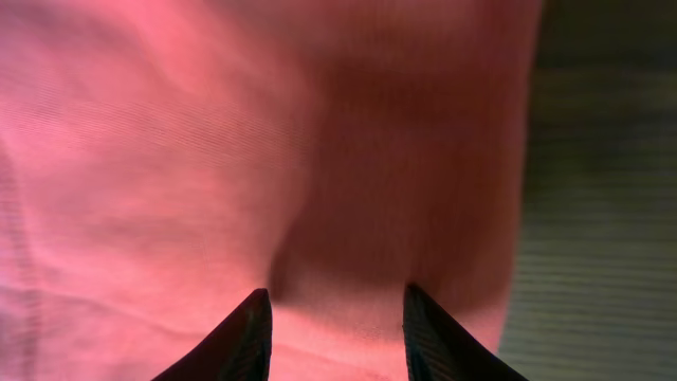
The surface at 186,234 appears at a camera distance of 12.7 cm.
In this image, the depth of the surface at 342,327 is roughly 12.2 cm.
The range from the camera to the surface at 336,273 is 11.9 cm.
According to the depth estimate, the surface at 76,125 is 12.4 cm from the camera.
